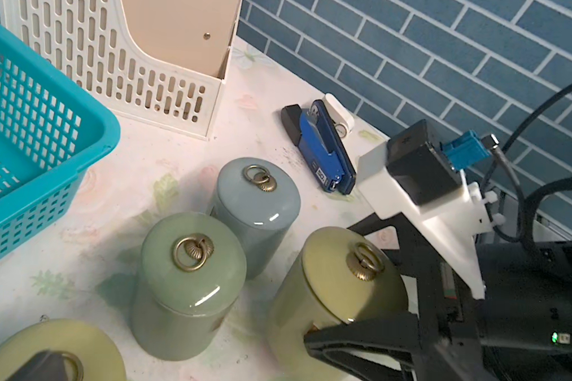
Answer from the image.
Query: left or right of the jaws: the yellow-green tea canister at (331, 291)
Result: Right, no doubt.
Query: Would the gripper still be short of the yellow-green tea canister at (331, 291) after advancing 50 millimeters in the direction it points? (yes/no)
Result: yes
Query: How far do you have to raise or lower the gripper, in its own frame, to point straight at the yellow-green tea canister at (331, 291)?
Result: Go 113 millimeters down.
